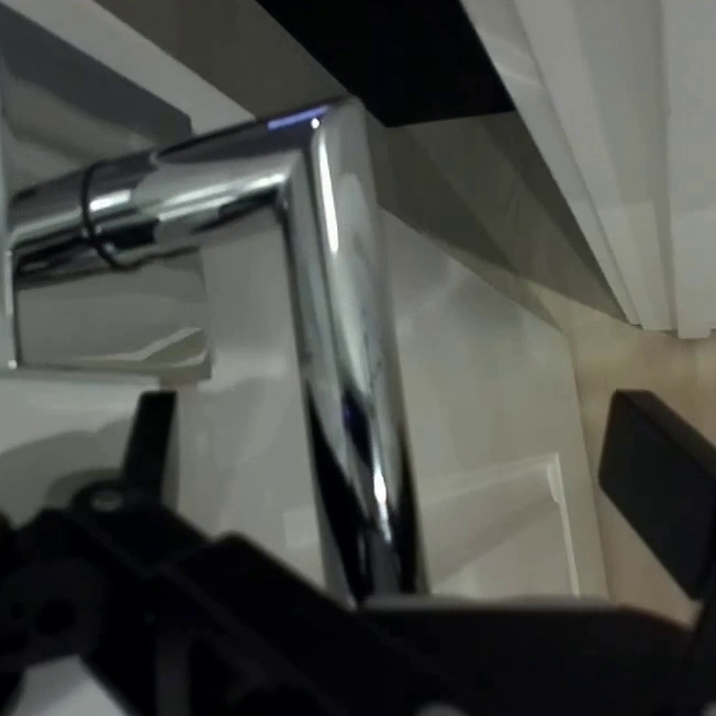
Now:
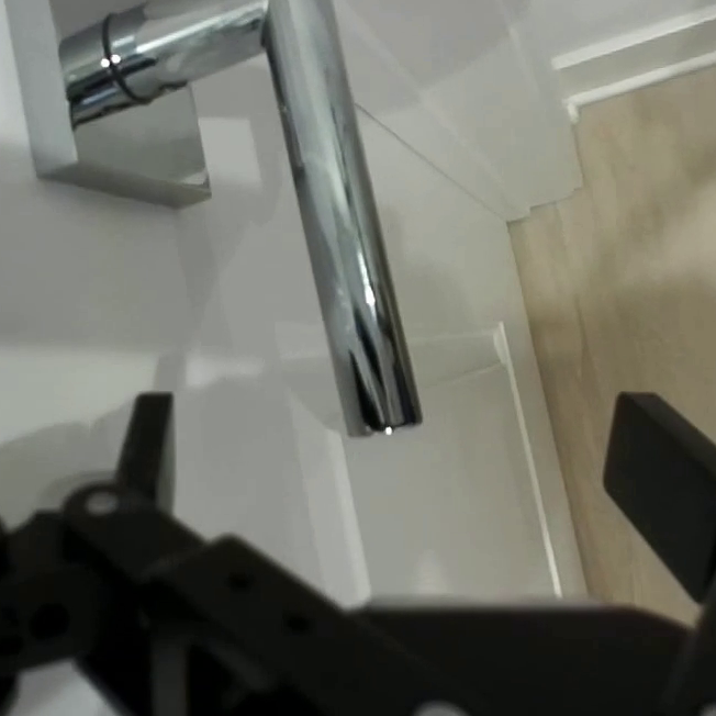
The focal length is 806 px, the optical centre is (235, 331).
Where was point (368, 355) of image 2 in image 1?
moved
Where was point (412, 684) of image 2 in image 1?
on the gripper
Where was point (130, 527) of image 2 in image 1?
on the gripper
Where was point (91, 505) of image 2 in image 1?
on the gripper
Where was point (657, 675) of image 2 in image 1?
on the gripper
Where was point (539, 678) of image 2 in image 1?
on the gripper
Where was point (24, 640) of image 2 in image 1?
on the gripper
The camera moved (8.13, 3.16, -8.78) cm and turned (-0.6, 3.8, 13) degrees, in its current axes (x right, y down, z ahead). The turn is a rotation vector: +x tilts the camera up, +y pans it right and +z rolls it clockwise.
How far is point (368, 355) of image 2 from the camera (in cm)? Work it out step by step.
Same point in image 1: it moved, so can't triangulate
Depth by eye ≈ 18.3 cm
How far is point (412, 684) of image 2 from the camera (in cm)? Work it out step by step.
Same point in image 1: it moves with the camera, so can't triangulate
Depth by eye ≈ 7.3 cm
